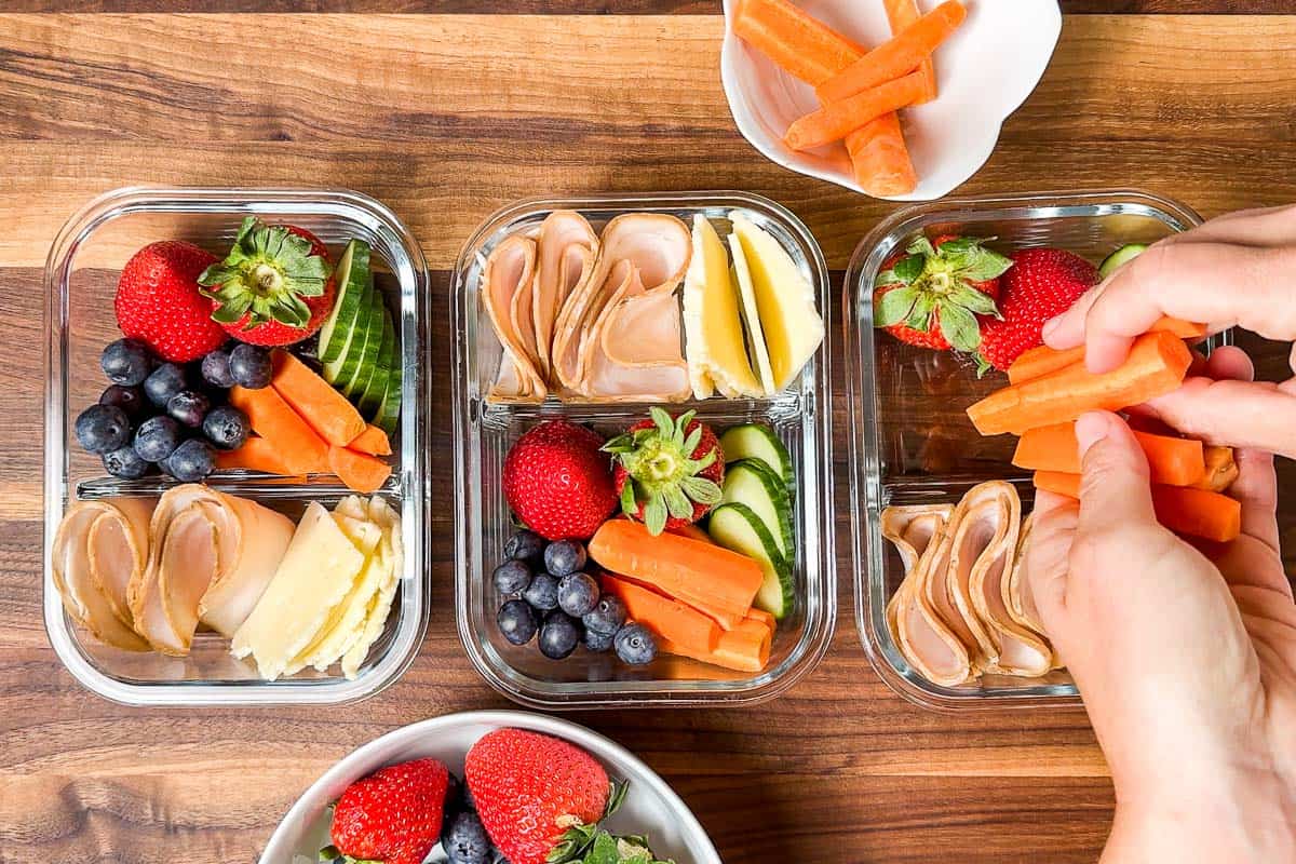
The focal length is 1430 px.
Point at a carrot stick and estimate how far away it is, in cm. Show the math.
Position in the image: (1084, 388)
Opposite edges: (973, 423), (1191, 356)
Span in the image = √((1191 - 973)² + (423 - 356)²) = 228 px
Actual span ≈ 8.3 cm
Distance from the camera = focal length × actual span / span in the image = 1430 × 8.3 / 228 = 52.1 cm
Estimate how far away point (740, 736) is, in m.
0.587
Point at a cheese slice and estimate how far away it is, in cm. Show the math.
Position in the image: (299, 593)
Opposite edges: (257, 667), (338, 526)
Span in the image = √((338 - 257)² + (667 - 526)²) = 163 px
Actual span ≈ 6.2 cm
Distance from the camera = focal length × actual span / span in the image = 1430 × 6.2 / 163 = 54.4 cm
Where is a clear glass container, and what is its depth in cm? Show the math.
Position in the image: (935, 401)
Opposite edges: (881, 676), (1010, 199)
Span in the image = √((1010 - 881)² + (676 - 199)²) = 494 px
Actual span ≈ 19.9 cm
Distance from the camera = focal length × actual span / span in the image = 1430 × 19.9 / 494 = 57.6 cm
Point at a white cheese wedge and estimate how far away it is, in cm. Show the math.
Position in the image: (780, 302)
Opposite edges: (740, 214), (799, 372)
Span in the image = √((799 - 740)² + (372 - 214)²) = 169 px
Actual span ≈ 6.6 cm
Distance from the camera = focal length × actual span / span in the image = 1430 × 6.6 / 169 = 55.8 cm
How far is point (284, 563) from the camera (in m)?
0.550
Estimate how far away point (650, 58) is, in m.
0.585
